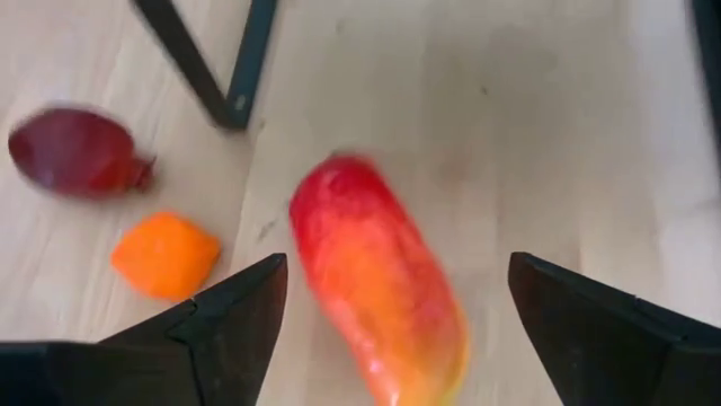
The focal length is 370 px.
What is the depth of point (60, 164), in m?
0.159
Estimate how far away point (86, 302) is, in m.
0.176
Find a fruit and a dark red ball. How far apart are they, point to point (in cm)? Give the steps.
Fruit: pixel (377, 281), depth ≈ 13.8 cm
Dark red ball: pixel (77, 151), depth ≈ 15.9 cm
Offset in the image plane ≈ 14.2 cm
Depth offset = 15.9 - 13.8 = 2.1 cm
Total distance = √(offset in the image plane² + depth offset²) = √(14.2² + 2.1²) = 14.4 cm
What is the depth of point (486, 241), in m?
0.199
